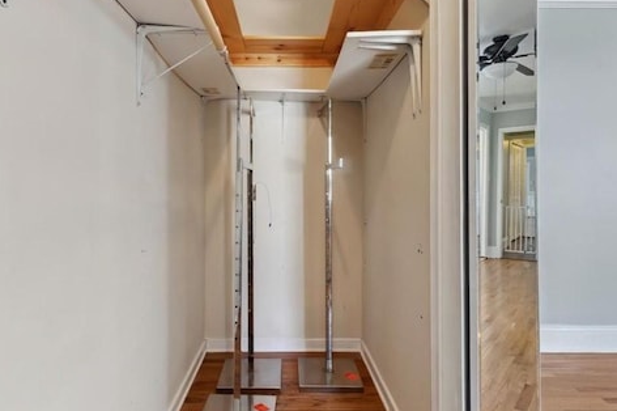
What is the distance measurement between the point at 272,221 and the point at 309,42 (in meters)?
1.48

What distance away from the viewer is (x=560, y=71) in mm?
2569

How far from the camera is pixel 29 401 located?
873mm

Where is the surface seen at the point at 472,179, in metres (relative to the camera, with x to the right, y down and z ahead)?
(0.60, -0.10, 1.35)

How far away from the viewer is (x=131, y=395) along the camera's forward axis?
155 centimetres

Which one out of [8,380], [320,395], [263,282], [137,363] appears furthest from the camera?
[263,282]

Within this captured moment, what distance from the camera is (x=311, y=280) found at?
122 inches

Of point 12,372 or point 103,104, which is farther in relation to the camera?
point 103,104

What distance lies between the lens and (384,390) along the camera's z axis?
7.74 feet

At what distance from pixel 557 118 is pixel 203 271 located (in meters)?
2.93

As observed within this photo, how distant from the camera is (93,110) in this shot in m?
1.15

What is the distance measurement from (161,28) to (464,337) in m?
1.77

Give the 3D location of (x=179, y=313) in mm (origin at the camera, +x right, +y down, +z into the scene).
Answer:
(-832, 680, 2280)

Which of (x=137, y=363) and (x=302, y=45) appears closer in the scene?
(x=137, y=363)

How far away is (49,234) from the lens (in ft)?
3.05

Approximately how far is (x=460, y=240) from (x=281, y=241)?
6.07 feet

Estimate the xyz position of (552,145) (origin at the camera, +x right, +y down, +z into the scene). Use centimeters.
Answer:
(176, -44, 265)

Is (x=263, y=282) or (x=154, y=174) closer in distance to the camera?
(x=154, y=174)

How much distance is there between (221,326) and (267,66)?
2.22 m

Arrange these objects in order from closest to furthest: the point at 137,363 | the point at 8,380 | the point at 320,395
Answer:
the point at 8,380 → the point at 137,363 → the point at 320,395

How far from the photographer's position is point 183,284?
7.72ft

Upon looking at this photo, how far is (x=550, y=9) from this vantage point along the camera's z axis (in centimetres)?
243

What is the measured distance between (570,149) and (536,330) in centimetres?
187
